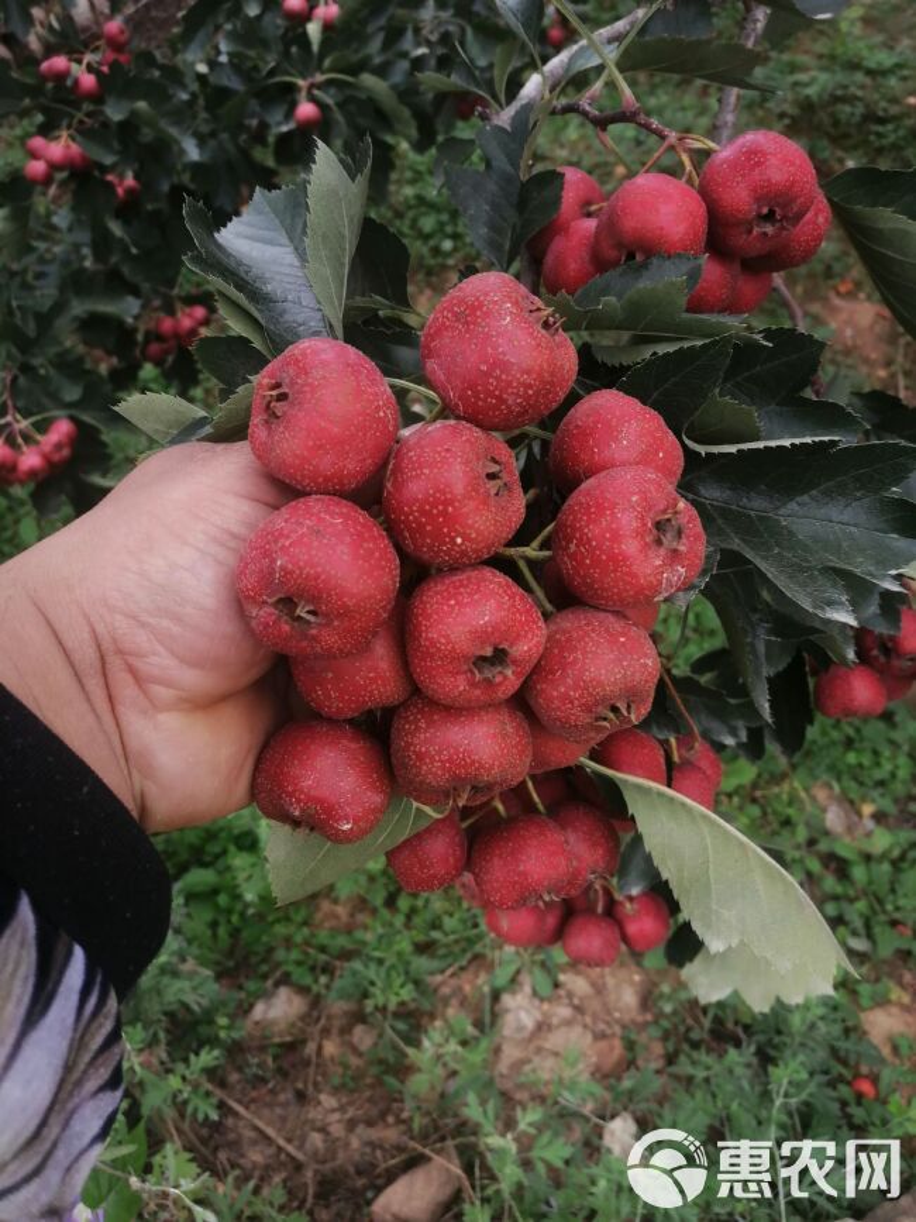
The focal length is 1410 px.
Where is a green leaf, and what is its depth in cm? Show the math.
Pixel: (734, 904)
Edge pixels: (591, 763), (811, 994)
Apparent span = √((811 - 591)² + (994 - 763)²) = 319 px
Physical span ≈ 7.1 cm
Distance = focal length · physical span / apparent span = 1410 · 7.1 / 319 = 31.4 cm
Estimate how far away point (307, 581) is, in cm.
26.0
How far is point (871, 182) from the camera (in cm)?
35.3
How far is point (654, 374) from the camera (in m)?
0.291
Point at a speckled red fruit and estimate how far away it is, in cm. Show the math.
Pixel: (317, 578)
Edge pixels: (264, 643), (369, 517)
Apparent span = √((369 - 264)² + (643 - 517)²) = 164 px
Physical span ≈ 3.1 cm
Distance = focal length · physical span / apparent span = 1410 · 3.1 / 164 = 26.7 cm
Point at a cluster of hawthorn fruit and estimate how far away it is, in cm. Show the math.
Pixel: (705, 219)
Edge pixels: (530, 244), (829, 205)
Apparent span = √((829 - 530)² + (244 - 205)²) = 302 px
Physical span ≈ 7.0 cm
Distance = focal length · physical span / apparent span = 1410 · 7.0 / 302 = 32.7 cm
